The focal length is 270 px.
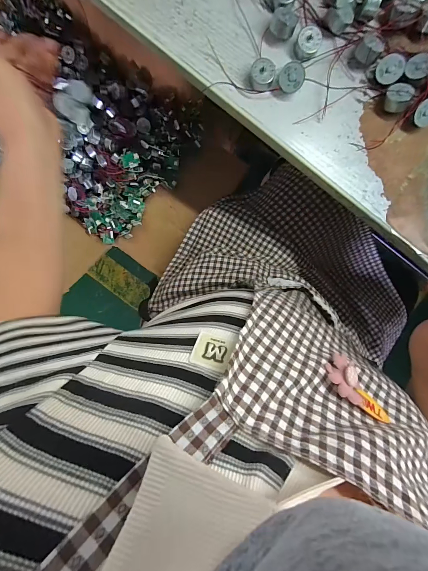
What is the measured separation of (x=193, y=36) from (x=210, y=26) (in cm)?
1.9

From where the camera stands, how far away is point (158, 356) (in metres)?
0.186

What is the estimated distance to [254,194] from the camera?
49.8cm

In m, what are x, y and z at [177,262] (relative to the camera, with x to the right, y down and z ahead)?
(-0.061, -0.038, 0.451)

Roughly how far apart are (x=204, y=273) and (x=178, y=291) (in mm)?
46

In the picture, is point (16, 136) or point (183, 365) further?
point (16, 136)

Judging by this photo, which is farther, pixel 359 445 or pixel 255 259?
pixel 255 259

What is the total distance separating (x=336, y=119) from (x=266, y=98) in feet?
0.244

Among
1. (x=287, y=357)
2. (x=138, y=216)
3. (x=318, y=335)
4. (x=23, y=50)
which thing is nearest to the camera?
(x=287, y=357)

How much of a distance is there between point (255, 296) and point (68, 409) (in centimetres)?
15.6

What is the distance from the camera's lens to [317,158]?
28.2 cm

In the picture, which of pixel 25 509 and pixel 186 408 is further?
pixel 186 408

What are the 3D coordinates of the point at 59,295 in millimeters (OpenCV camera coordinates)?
(-188, 12, 332)

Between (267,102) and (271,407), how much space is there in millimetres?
285

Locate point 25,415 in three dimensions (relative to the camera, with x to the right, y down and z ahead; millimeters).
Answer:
(-92, 64, 134)

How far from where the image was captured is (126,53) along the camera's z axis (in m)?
0.462

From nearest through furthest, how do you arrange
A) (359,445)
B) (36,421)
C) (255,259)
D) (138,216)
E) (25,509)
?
(25,509) < (36,421) < (359,445) < (255,259) < (138,216)

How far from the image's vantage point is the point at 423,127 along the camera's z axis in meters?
0.270

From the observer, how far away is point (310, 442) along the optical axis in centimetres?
15.7

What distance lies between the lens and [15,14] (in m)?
0.432

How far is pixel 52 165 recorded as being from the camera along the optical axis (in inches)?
11.26

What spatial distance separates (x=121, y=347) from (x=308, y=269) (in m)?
0.343

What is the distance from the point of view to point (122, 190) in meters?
0.495
